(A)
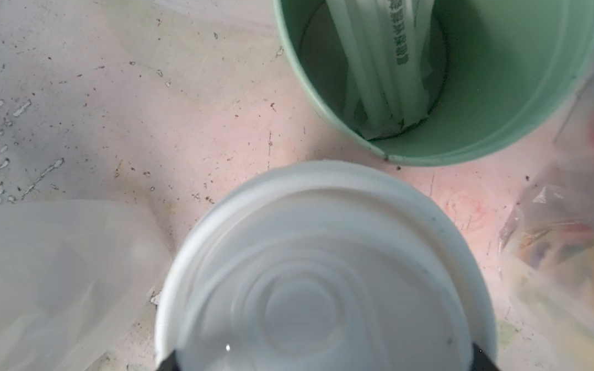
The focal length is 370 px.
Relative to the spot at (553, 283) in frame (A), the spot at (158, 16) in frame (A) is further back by 5.7cm.
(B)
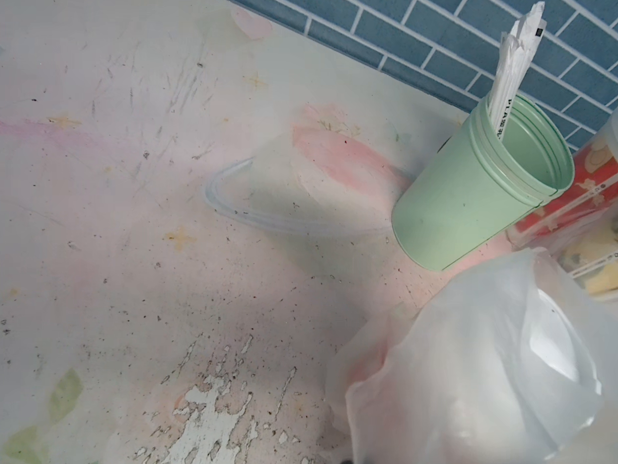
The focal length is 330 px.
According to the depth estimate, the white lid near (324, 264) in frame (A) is 8.6cm from the camera.
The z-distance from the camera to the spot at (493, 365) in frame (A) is 8.7cm.
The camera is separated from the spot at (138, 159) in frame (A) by 28.7cm.
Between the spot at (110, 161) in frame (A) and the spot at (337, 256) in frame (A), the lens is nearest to the spot at (337, 256) in frame (A).
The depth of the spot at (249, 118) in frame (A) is 27.8cm.
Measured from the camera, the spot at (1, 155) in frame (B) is 30.1cm away.
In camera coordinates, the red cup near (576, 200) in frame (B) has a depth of 36.2cm.
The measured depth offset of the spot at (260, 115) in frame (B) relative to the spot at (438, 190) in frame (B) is 9.4cm.
